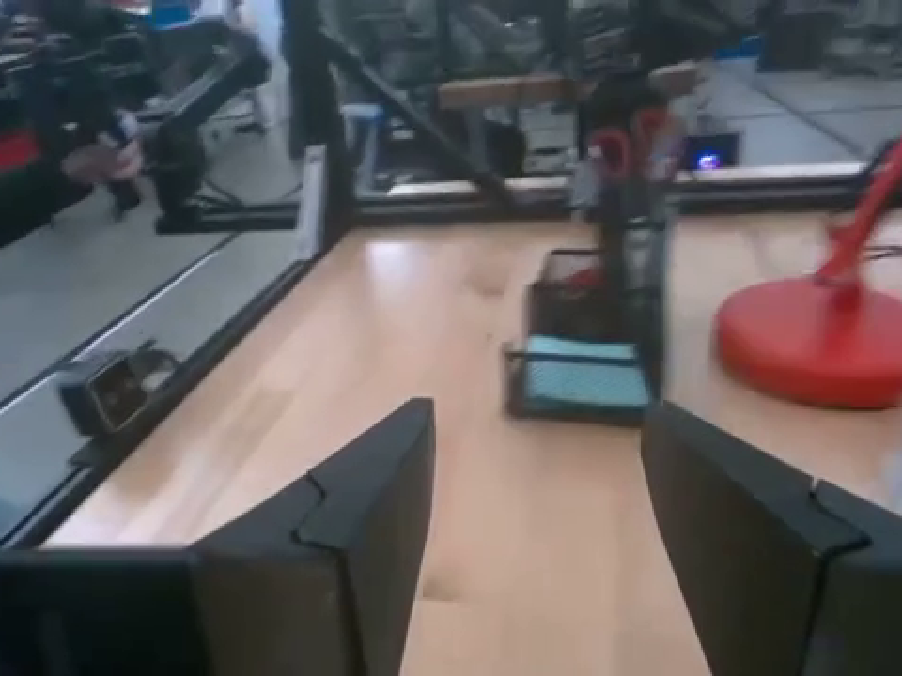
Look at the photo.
The organizer at pixel x=607, y=299 sits 47.0 centimeters from the camera.
Relative to my fingers, the organizer at pixel x=607, y=299 is on my right.
